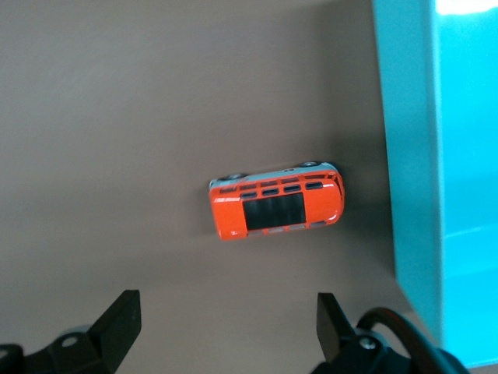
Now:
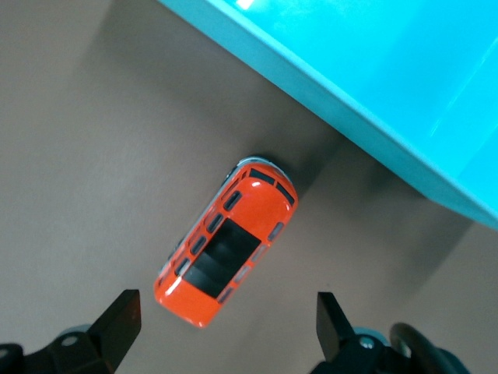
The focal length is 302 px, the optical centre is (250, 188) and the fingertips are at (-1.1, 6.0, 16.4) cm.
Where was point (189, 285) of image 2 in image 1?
[241, 208]
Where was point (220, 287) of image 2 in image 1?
[257, 226]
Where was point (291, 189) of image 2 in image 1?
[343, 207]
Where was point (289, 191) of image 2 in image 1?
[342, 207]
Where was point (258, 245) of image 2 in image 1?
[302, 223]
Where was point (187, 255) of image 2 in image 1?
[258, 192]
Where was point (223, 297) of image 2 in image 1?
[252, 233]
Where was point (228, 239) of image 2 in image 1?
[291, 204]
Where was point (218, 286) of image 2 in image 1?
[257, 224]
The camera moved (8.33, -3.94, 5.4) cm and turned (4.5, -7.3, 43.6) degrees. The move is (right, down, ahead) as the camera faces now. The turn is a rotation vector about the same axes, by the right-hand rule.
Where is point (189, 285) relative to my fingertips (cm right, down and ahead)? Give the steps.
Same point in image 1: (241, 208)
Lens distortion: small
With the camera's turn undone = (241, 208) rotated by (-4.5, 7.3, -43.6) degrees = (301, 217)
Disparity in x = 301 - 189 = 112 px
Pixels from centre = 301 - 250 = 51 px
Depth = (focal length × move right - pixels from centre × move ahead) / disparity = (302 × 8.33 - 51 × 5.4) / 112 = (2515.66 - 275.4) / 112 = 2240.26 / 112 = 20.0 cm
Right of the camera = (x - centre x) × depth / focal length = (189 - 250) × 20.0 / 302 = -4.0 cm
Down from the camera = (y - centre y) × depth / focal length = (285 - 188) × 20.0 / 302 = 6.4 cm
From the fingertips = (right, down, depth) - fingertips = (-4.0, 6.4, 20.0) - (-1.1, 6.0, 16.4) = (-2.9, 0.4, 3.6) cm
Is that point where the fingertips would close? no
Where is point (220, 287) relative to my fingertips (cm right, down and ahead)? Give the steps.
Same point in image 1: (257, 226)
Lens distortion: small
With the camera's turn undone = (257, 226) rotated by (-4.5, 7.3, -43.6) degrees = (326, 219)
Disparity in x = 326 - 220 = 106 px
Pixels from centre = 326 - 250 = 76 px
Depth = (focal length × move right - pixels from centre × move ahead) / disparity = (302 × 8.33 - 76 × 5.4) / 106 = (2515.66 - 410.4) / 106 = 2105.26 / 106 = 19.9 cm
Right of the camera = (x - centre x) × depth / focal length = (220 - 250) × 19.9 / 302 = -2.0 cm
Down from the camera = (y - centre y) × depth / focal length = (287 - 188) × 19.9 / 302 = 6.5 cm
From the fingertips = (right, down, depth) - fingertips = (-2.0, 6.5, 19.9) - (-1.1, 6.0, 16.4) = (-0.9, 0.5, 3.5) cm
Is that point where the fingertips would close? no
